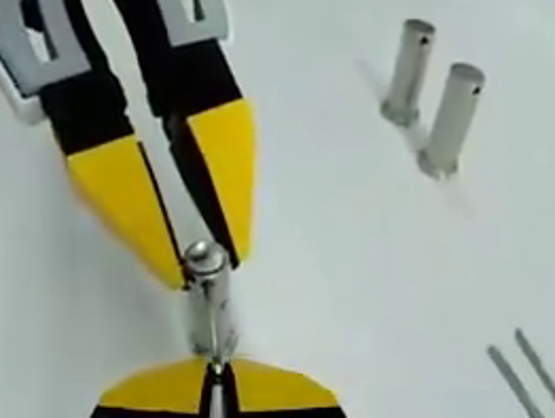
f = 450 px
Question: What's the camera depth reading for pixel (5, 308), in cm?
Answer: About 17.7 cm

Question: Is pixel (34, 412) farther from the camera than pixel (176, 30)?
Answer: Yes

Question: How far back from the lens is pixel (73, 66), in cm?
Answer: About 11.1 cm

